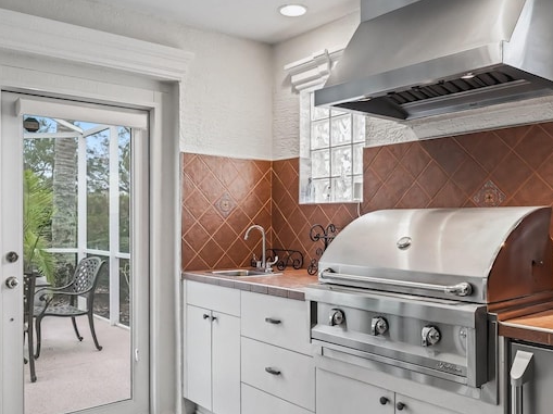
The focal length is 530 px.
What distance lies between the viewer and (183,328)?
3.20 m

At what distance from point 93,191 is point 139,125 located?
0.47 meters

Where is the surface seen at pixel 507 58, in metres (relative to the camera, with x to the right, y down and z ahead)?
(0.73, -0.47, 1.67)

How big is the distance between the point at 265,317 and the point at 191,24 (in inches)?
73.0

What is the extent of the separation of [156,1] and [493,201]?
2.06m

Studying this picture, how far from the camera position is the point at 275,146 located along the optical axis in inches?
144

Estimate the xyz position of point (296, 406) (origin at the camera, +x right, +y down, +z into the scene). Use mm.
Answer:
(91, 924, 2407)

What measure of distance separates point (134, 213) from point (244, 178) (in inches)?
29.8

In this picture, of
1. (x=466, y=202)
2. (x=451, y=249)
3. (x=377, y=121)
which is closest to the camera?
(x=451, y=249)

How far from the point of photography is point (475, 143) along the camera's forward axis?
2.39m

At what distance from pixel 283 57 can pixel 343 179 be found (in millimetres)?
996

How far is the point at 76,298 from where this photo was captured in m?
2.97

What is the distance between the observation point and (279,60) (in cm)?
361

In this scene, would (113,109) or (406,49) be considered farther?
(113,109)

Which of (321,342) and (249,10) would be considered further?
(249,10)

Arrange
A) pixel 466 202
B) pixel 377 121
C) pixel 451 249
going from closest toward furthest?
1. pixel 451 249
2. pixel 466 202
3. pixel 377 121

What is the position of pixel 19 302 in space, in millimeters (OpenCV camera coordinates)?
(-1337, 498, 2761)

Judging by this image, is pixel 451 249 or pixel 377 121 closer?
pixel 451 249

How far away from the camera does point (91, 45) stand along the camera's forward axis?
2868mm

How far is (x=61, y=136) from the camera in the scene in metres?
2.93

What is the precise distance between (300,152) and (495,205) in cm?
142

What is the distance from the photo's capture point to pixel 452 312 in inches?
66.3

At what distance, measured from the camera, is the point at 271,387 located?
2.56m
